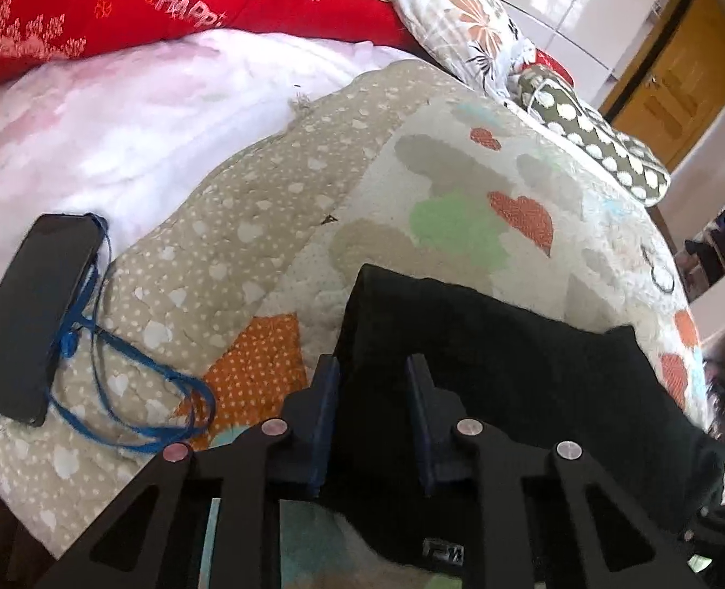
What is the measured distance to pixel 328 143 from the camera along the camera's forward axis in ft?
0.970

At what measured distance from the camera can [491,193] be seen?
13.20 inches

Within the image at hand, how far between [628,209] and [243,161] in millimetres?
680

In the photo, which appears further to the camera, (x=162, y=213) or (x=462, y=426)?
(x=162, y=213)

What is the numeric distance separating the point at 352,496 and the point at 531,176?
1.377 feet

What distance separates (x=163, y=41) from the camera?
35.9 cm

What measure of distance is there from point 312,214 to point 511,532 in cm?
23.2

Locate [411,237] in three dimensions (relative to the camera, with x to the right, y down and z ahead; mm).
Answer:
(39, -45, 261)

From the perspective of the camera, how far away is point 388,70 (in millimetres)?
434

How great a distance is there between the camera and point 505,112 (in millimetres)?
495

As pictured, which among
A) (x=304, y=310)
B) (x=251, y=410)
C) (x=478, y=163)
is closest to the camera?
(x=251, y=410)

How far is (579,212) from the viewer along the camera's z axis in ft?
1.257

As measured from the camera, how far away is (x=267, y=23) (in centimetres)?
39.6

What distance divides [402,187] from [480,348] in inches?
6.98

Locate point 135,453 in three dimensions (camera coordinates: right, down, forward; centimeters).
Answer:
(-11.2, 8.0, 12.3)

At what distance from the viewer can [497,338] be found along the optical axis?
0.180 m

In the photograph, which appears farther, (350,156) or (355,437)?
(350,156)

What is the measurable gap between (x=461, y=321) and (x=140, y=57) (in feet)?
1.851

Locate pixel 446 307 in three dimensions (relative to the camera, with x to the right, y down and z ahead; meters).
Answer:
(0.044, 0.007, 0.174)

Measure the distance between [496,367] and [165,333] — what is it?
0.614 ft

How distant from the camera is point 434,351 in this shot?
0.160 metres

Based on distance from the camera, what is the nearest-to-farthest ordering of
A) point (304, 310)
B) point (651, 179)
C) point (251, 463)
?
point (251, 463)
point (304, 310)
point (651, 179)

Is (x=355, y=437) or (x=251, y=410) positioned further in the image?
(x=251, y=410)
